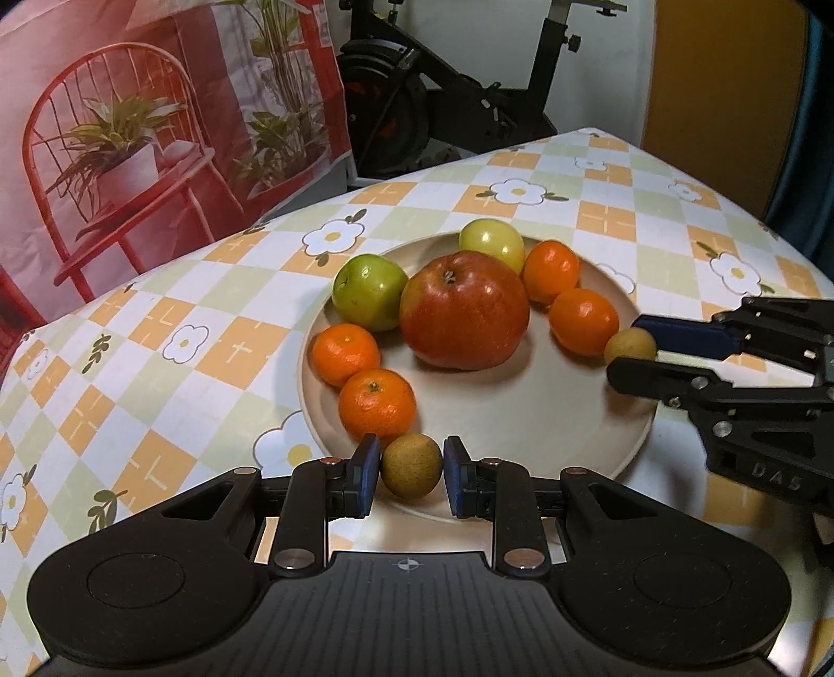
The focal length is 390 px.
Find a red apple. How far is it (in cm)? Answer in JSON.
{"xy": [464, 311], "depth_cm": 18.1}
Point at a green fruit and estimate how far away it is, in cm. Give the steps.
Pixel: (369, 285)
Edges: (360, 326), (376, 254)
Span in the image = √((376 − 360)² + (326 − 254)²) = 74 px
True span ≈ 4.2 cm
Depth = focal length × true span / span in the image = 390 × 4.2 / 74 = 22.1 cm
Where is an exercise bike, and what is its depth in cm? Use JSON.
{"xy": [395, 113], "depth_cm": 108.5}
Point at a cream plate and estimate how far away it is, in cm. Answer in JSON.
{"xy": [546, 410], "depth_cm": 19.5}
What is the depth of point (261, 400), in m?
0.23
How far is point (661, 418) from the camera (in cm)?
18.3
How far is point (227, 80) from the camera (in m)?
0.67
